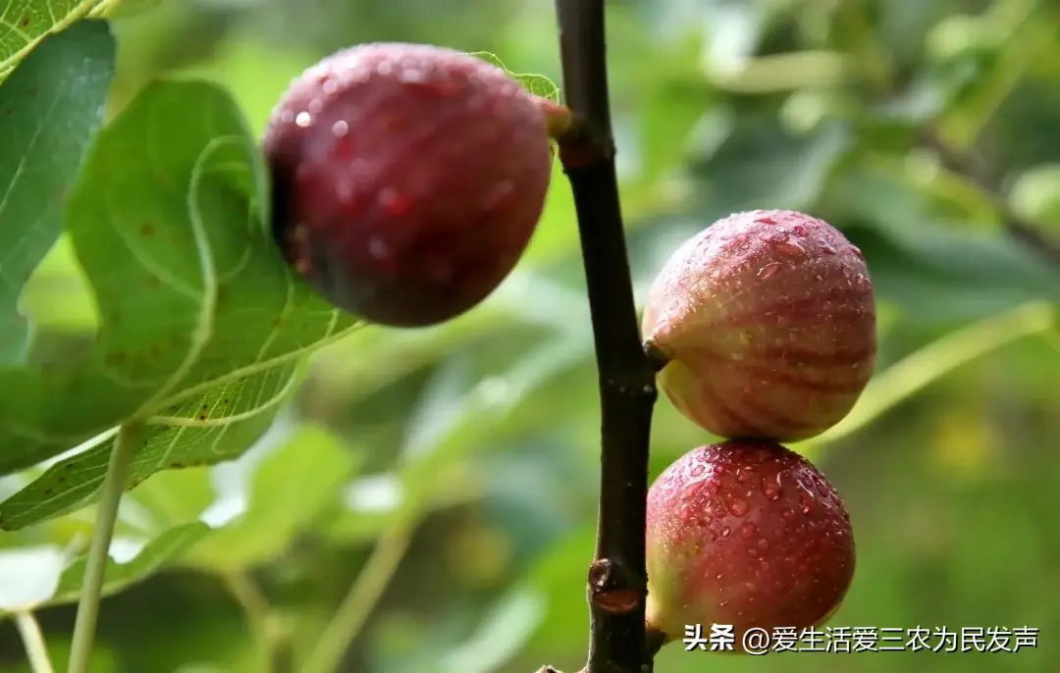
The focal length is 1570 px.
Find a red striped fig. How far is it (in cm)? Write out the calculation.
Location: (406, 180)
Opposite edges: (275, 230), (553, 120)
Span in the image = √((553 - 275)² + (230 - 120)²) = 299 px
True span ≈ 5.0 cm
Depth = focal length × true span / span in the image = 1570 × 5.0 / 299 = 26.3 cm
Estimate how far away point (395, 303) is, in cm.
26.6
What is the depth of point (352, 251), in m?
0.262
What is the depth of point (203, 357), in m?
0.287
